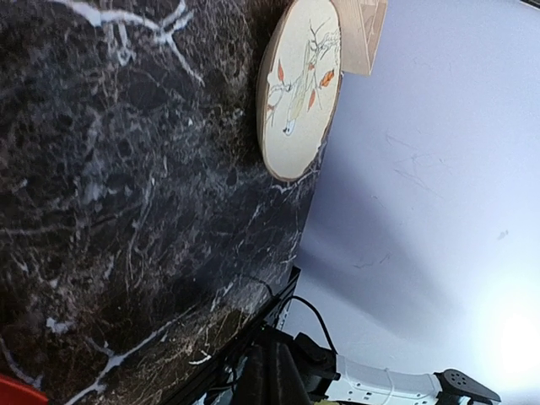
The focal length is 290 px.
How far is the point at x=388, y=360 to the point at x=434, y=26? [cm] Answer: 73.9 centimeters
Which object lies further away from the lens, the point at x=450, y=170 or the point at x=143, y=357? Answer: The point at x=450, y=170
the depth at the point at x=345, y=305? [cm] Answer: 60.5 centimeters
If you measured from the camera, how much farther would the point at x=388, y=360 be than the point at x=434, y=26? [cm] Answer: 15.0 centimeters
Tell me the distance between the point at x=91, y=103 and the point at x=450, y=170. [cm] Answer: 56.1 centimeters
